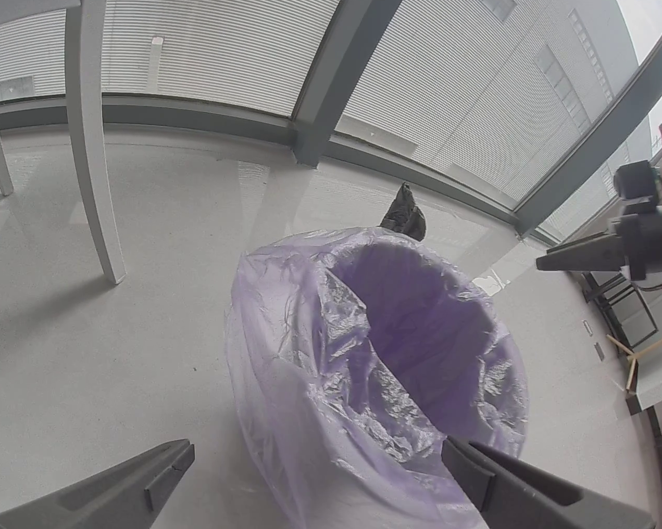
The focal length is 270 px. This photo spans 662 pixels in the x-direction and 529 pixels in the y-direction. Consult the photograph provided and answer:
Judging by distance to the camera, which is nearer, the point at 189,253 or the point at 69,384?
the point at 69,384

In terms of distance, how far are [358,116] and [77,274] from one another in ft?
2.91

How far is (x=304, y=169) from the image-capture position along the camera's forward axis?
76.6cm

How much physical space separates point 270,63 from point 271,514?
3.172 feet

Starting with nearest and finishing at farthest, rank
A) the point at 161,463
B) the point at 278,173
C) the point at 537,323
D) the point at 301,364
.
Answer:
the point at 161,463, the point at 301,364, the point at 278,173, the point at 537,323

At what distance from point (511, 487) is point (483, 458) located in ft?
0.05

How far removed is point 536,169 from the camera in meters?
1.23

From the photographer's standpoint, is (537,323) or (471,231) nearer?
(537,323)

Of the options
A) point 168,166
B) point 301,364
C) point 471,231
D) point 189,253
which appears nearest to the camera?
point 301,364

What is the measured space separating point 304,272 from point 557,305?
59.37 inches

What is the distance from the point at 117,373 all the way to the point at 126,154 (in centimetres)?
51.6

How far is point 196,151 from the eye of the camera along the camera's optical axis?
2.040 ft

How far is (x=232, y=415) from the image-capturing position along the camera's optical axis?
292mm

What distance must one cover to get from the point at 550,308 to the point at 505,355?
1.18 meters

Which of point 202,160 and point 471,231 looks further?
point 471,231

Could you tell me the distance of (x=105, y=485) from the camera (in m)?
0.04

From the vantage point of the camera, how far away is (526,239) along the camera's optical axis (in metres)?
1.49

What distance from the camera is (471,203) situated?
1239mm

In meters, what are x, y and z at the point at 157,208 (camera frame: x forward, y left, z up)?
(0.459, 0.329, 0.117)

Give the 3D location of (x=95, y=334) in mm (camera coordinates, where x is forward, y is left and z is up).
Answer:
(275, 318, -83)

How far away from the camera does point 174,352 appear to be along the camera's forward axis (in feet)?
1.03

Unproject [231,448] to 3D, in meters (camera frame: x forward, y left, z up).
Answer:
(0.264, 0.120, -0.220)

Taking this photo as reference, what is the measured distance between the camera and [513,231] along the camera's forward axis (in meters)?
1.42
